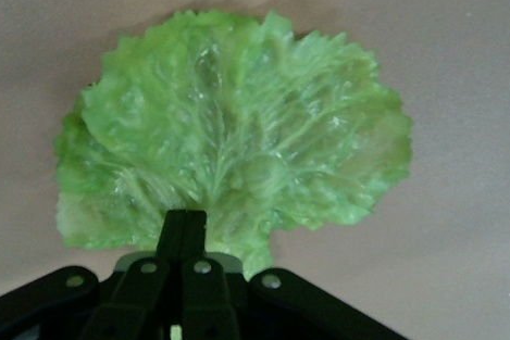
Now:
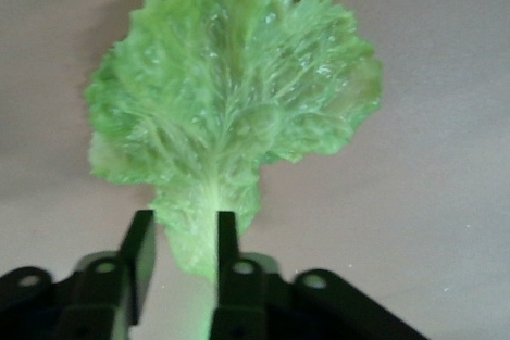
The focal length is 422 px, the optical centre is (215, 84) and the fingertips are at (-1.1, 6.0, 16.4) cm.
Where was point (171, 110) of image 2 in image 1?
[153, 163]
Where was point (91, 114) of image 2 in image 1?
[58, 171]
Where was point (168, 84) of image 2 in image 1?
[148, 135]
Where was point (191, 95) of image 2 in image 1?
[177, 145]
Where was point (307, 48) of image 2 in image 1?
[316, 93]
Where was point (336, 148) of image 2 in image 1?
[354, 218]
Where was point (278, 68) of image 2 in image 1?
[281, 116]
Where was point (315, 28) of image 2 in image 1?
[326, 71]
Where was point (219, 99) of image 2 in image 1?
[210, 146]
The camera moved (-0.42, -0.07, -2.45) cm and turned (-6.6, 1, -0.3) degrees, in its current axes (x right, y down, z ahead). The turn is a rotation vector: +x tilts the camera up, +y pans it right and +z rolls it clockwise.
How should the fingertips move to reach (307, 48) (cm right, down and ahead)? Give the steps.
Match in image 1: (316, 93)
Lens distortion: small
With the camera's turn undone = (316, 93) rotated by (6.6, -1, 0.3) degrees = (309, 45)
Disparity in y = 45 − 48 = -3 px, too small to triangulate
Estimated depth ≈ 15.0 cm
Right of the camera = (x − centre x) × depth ÷ focal length = (307 − 215) × 15.0 ÷ 422 = 3.3 cm
Down from the camera = (y − centre y) × depth ÷ focal length = (48 − 84) × 15.0 ÷ 422 = -1.3 cm
From the fingertips = (right, down, depth) − fingertips = (3.3, -1.3, 15.0) − (-1.1, 6.0, 16.4) = (4.4, -7.3, -1.4) cm
Between the fingers? no
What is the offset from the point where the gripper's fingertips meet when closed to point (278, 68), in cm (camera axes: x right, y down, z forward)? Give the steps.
Match in image 1: (281, 116)
Lens distortion: small
With the camera's turn undone = (281, 116) rotated by (6.6, -1, 0.3) degrees = (273, 68)
Disparity in x = 273 − 278 = -5 px, too small to triangulate
Estimated depth ≈ 14.9 cm
Right of the camera = (x − centre x) × depth ÷ focal length = (278 − 215) × 14.9 ÷ 422 = 2.2 cm
Down from the camera = (y − centre y) × depth ÷ focal length = (68 − 84) × 14.9 ÷ 422 = -0.6 cm
From the fingertips = (right, down, depth) − fingertips = (2.2, -0.6, 14.9) − (-1.1, 6.0, 16.4) = (3.3, -6.6, -1.5) cm
Between the fingers? no
